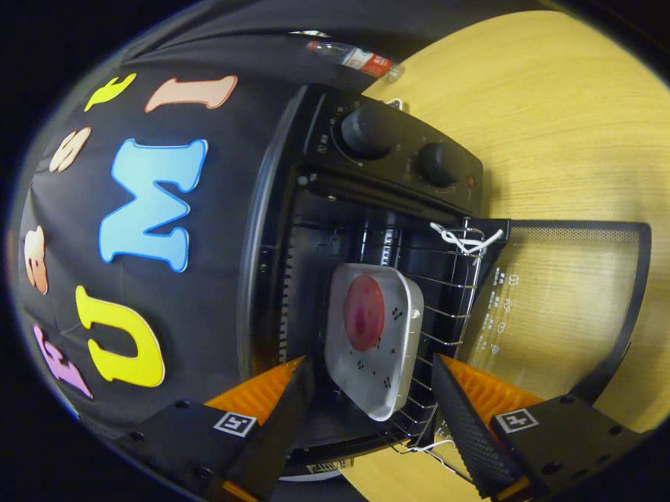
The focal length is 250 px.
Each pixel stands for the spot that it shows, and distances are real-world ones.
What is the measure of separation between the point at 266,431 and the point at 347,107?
0.188 metres

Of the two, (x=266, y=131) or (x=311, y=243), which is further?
(x=266, y=131)

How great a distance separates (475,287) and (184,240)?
1.957 feet

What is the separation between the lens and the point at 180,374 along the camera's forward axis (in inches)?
19.44

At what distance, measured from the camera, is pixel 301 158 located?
0.124 m

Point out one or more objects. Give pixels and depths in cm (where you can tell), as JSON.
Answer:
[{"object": "white string", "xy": [469, 249]}, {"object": "black toaster oven", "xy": [370, 210]}, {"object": "plastic bottle", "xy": [353, 57]}, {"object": "white square plate", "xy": [390, 362], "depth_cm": 15.4}]

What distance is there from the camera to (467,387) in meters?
0.089

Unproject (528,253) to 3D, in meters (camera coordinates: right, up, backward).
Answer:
(0.153, 0.000, -0.157)

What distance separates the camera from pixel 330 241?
0.374m

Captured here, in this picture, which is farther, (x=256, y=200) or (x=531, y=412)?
(x=256, y=200)

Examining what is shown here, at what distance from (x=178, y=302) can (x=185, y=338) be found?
4.19 inches

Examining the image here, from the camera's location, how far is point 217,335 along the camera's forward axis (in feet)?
1.763

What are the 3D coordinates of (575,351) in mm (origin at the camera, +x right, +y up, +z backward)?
(168, -81, -99)

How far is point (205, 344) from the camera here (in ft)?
1.725

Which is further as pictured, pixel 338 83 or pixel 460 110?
pixel 338 83

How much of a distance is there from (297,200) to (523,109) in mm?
242

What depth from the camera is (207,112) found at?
1.714ft

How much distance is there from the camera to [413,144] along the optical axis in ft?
0.483
